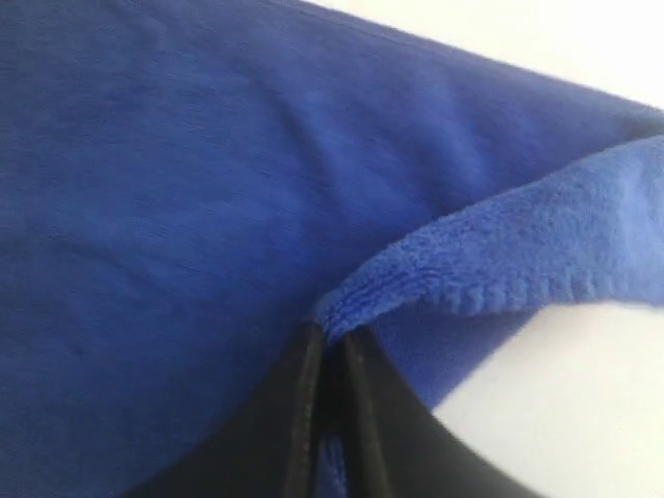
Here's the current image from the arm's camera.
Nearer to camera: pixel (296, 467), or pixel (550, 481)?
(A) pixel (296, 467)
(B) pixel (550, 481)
A
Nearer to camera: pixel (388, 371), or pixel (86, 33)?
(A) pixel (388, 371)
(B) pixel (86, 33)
A
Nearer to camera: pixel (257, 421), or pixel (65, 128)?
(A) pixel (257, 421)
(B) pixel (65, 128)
A
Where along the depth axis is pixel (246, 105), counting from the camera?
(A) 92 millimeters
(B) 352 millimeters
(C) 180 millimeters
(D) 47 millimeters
C
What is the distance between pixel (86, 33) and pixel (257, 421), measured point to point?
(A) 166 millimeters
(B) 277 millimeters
A
